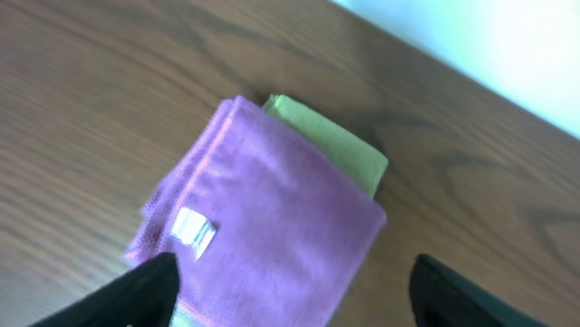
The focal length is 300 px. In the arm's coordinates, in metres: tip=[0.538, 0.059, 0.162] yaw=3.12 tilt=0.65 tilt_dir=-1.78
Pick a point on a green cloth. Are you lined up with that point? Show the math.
Green cloth: pixel (357, 158)
Going straight down, the gripper lands at: (267, 240)
Gap right in the image ≈ 0.078 m
Gap up in the image ≈ 0.068 m
Image right, in the arm's axes = (cos(yaw), sin(yaw)) = (cos(3.12), sin(3.12)) = (-1.000, 0.022)
Image up, in the arm's axes = (-sin(yaw), cos(yaw)) = (-0.022, -1.000)
Move = gap right · image right + gap up · image up = 0.078 · (-1.000, 0.022) + 0.068 · (-0.022, -1.000) = (-0.079, -0.066) m
Target = tip + move = (0.538, 0.059) + (-0.079, -0.066) = (0.459, -0.007) m
Length of the move = √((-0.079)² + (-0.066)²) = 0.103 m
Lined up (within 0.02 m)? 0.103 ≥ 0.02, so no
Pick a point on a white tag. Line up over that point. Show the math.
White tag: pixel (194, 231)
Going straight down, the gripper lands at: (267, 240)
Gap right in the image ≈ -0.051 m
Gap up in the image ≈ 0.006 m
Image right, in the arm's axes = (cos(yaw), sin(yaw)) = (cos(3.12), sin(3.12)) = (-1.000, 0.022)
Image up, in the arm's axes = (-sin(yaw), cos(yaw)) = (-0.022, -1.000)
Move = gap right · image right + gap up · image up = -0.051 · (-1.000, 0.022) + 0.006 · (-0.022, -1.000) = (0.051, -0.007) m
Target = tip + move = (0.538, 0.059) + (0.051, -0.007) = (0.589, 0.052) m
Length of the move = √(0.051² + (-0.007)²) = 0.051 m
Lined up to begin with (within 0.02 m)? 0.051 ≥ 0.02, so no
